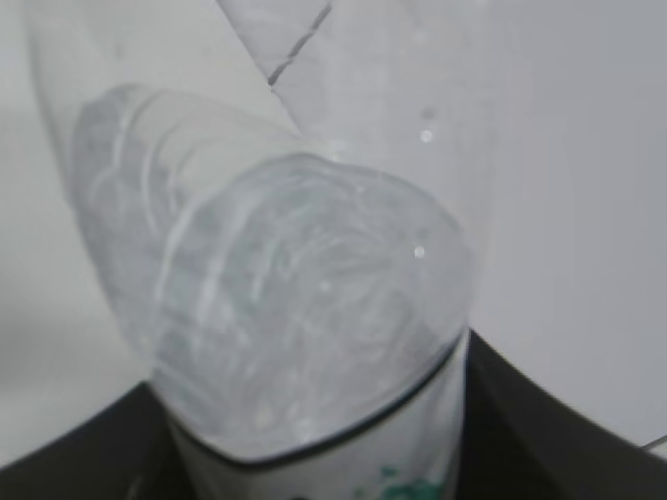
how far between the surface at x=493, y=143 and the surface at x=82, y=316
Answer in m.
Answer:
0.290
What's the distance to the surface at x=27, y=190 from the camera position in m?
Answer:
0.226
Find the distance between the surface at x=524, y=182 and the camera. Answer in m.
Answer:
0.362
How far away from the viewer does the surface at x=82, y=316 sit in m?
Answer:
0.204
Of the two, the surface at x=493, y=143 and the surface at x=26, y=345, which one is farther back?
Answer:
surface at x=493, y=143
